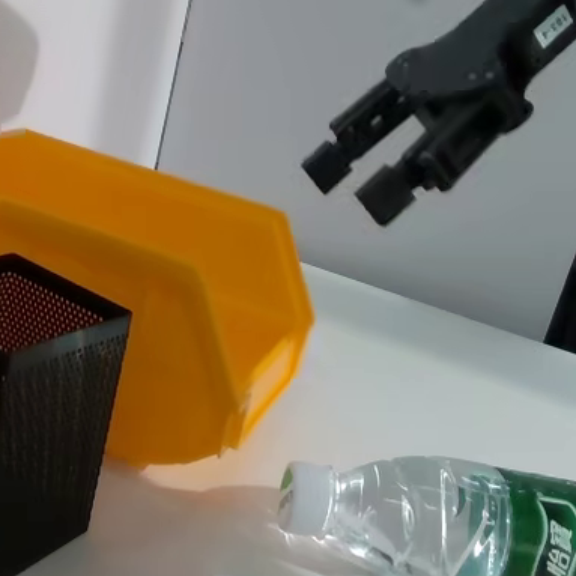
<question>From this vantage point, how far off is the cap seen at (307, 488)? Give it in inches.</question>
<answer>16.0 in</answer>
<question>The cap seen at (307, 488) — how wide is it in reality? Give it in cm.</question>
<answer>2.3 cm</answer>
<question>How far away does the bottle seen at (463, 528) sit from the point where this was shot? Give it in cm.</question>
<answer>40.4 cm</answer>
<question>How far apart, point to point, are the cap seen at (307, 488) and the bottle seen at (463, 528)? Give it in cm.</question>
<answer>7.0 cm</answer>
